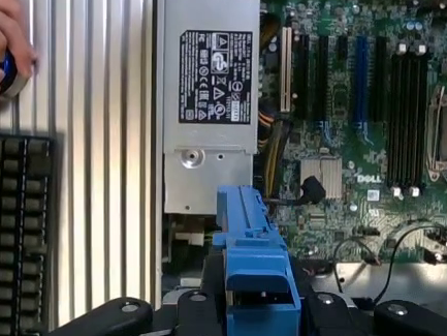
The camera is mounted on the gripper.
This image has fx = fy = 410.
[request] Looking at this photo, what's the depth of point 317,221, in cm?
[reply] 45 cm
[request] What's the distance to point 195,168 from the camera position, in cm?
[reply] 29 cm
[request] Compute the depth of point 90,149 in camera coordinates. Report lengths in cm.
[reply] 45 cm
[request] Of the two, point 251,132 and point 380,92, which is closest to the camera?
[reply] point 251,132
[request] how far away is point 331,54 from the camera in this shot
Report lengths in cm.
[reply] 43 cm
[request] What's the depth of point 439,188 in this frame, in cm?
[reply] 45 cm
[request] For the log: distance between point 380,92 and point 195,168, in cm?
[reply] 24 cm
[request] How far do you reckon point 439,188 is from point 251,132, in cm?
[reply] 28 cm
